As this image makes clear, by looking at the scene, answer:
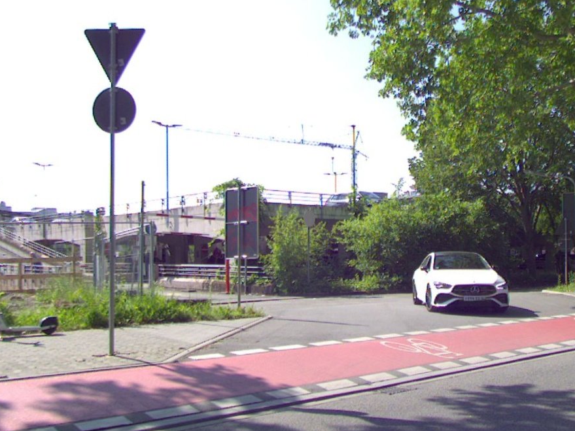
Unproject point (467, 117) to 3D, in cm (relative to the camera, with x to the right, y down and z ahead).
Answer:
(746, -389, 2680)

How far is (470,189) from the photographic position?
1459 inches

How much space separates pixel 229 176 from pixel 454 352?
20253mm

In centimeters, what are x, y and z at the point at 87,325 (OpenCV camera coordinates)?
(-350, 186, 1145)

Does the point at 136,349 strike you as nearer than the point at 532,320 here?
Yes

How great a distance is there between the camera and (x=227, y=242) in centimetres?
1461

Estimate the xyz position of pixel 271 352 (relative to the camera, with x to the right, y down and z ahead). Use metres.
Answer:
(-0.22, 1.81, 8.88)

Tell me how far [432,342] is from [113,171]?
5.49m

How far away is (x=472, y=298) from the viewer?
47.3ft

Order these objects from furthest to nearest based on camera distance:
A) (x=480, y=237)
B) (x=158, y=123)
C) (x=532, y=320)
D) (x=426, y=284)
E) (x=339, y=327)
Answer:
(x=158, y=123)
(x=480, y=237)
(x=426, y=284)
(x=532, y=320)
(x=339, y=327)

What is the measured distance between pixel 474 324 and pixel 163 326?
588 cm

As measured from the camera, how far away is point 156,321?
39.9ft

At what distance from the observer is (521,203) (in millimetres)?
34109

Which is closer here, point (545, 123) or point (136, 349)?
point (136, 349)

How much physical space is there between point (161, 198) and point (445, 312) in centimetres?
2153

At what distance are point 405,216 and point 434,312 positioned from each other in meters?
13.0

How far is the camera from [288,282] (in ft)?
78.4

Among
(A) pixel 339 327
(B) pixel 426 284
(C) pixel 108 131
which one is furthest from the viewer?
(B) pixel 426 284

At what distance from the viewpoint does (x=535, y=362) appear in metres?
9.13

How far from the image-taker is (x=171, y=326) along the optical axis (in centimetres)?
1160

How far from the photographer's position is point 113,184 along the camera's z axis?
854 centimetres

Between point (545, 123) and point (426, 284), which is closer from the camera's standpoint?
point (426, 284)

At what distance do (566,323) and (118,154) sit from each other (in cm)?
945
